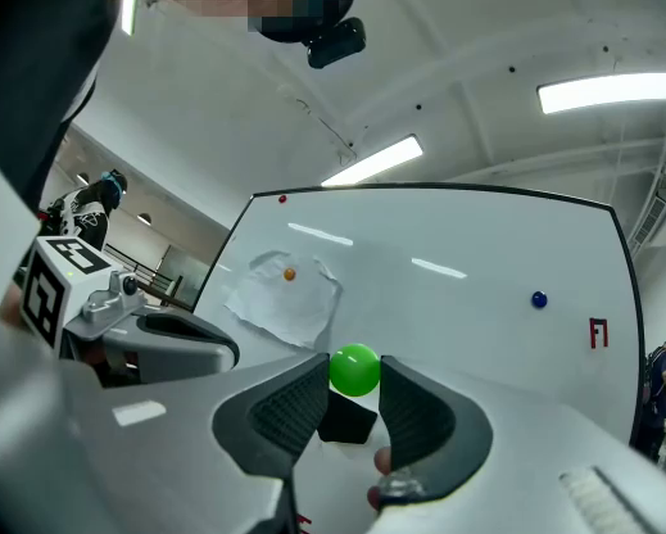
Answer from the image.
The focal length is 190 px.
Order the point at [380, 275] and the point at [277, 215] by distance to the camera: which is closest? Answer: The nearer one is the point at [380, 275].
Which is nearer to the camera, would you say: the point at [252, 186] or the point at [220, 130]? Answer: I'd say the point at [220, 130].
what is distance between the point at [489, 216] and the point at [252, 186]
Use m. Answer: roughly 3.136 m
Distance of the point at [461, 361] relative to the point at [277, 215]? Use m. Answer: Roughly 0.628 m.
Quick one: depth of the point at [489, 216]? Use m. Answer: It's about 0.334 m away.
